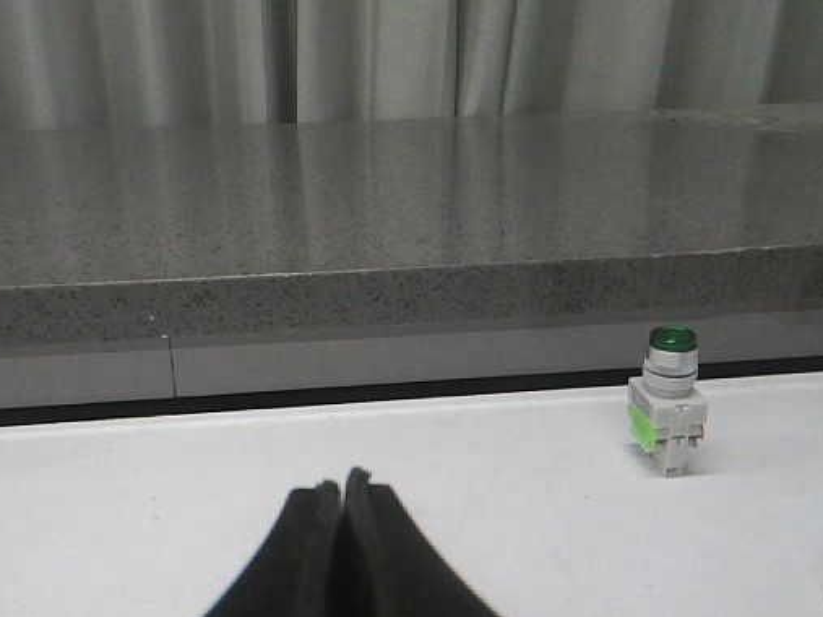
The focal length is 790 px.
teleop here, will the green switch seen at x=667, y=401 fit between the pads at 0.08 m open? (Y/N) Y
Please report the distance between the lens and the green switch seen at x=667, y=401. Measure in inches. roughly 17.1 in
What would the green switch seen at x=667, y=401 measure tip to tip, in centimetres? roughly 8.4 cm
